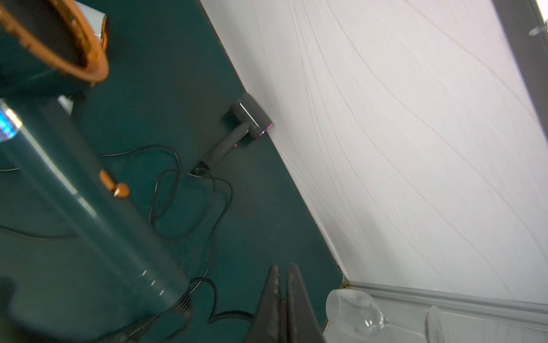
Q1. How far off is pixel x=190, y=249 from whoever took this picture?
Options: 1582 mm | 812 mm | 214 mm | 416 mm
A1. 416 mm

Q2. How far off is pixel x=427, y=268 from whoever took this picture?
Options: 514 mm | 775 mm
A2. 514 mm

Q3. How far off is pixel x=86, y=299 from whoever took this picture?
Options: 304 mm | 161 mm | 45 mm | 85 mm
A3. 304 mm

Q4. How far off is pixel x=468, y=17 from whoever took this picture?
Options: 628 mm | 444 mm | 222 mm | 314 mm
A4. 314 mm

Q5. How far off is pixel x=62, y=76 from whoever took this picture?
Options: 11 mm | 52 mm | 24 mm | 112 mm
A5. 112 mm

Q6. How far off is pixel x=168, y=52 from whoever took this picture?
Options: 162 mm | 92 mm | 505 mm | 286 mm
A6. 505 mm

Q7. Distance, pixel x=382, y=238 to pixel x=190, y=249?
Options: 516 mm | 160 mm | 927 mm | 288 mm
A7. 516 mm

Q8. Tell me how far into the scene pixel x=382, y=238 sits, measured from the camera.
Options: 565 mm | 342 mm
A8. 565 mm

